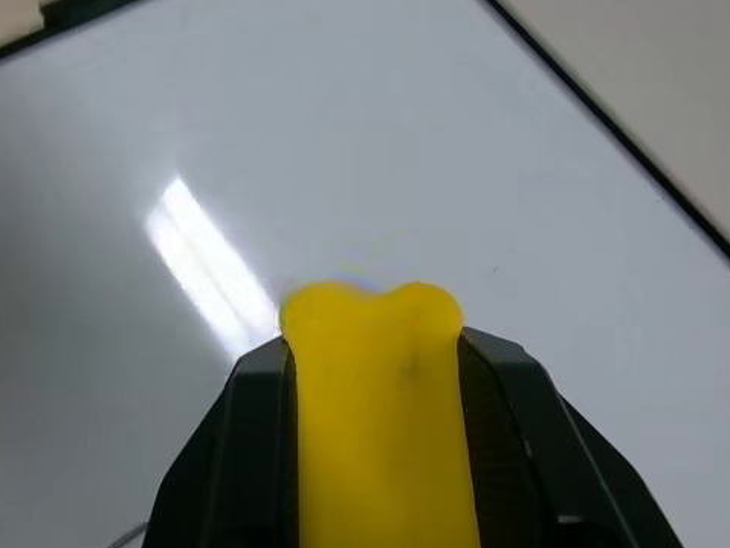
Taking 7 cm as the threshold, is point (132, 319) beyond it from the camera? -> Yes.
Which is closest to the camera between the eraser near (374, 440) and point (258, 454)? -> Point (258, 454).
How far from the camera would you say point (222, 81) is, in centimetres? Round it. -> Approximately 14 cm.
From this vantage point, how far off is point (371, 237), in centimetres? Round it. -> Approximately 13 cm.
In terms of distance to the camera, which is greater: point (582, 486) or point (429, 336)? -> Point (429, 336).
If I'm looking through this camera, how far away is point (168, 67), in centimetres? Round it. -> Approximately 14 cm.
